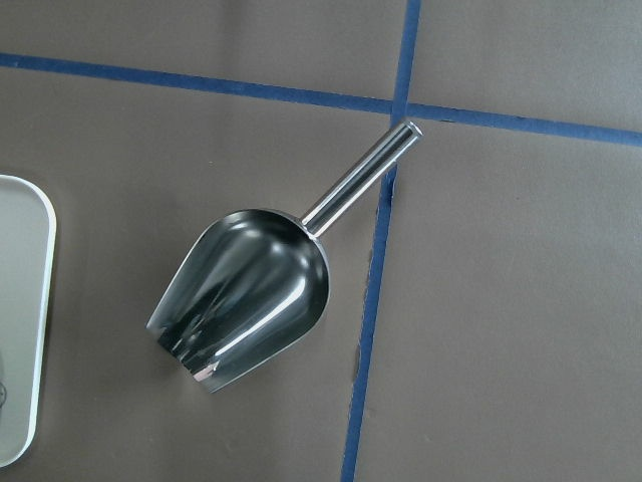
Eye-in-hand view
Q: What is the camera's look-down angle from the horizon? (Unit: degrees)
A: 86°
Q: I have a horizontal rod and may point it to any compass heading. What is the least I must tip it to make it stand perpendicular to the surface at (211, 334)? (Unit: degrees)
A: 77°
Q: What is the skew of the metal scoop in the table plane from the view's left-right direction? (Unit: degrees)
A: 42°
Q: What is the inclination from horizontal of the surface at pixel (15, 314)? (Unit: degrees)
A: 2°
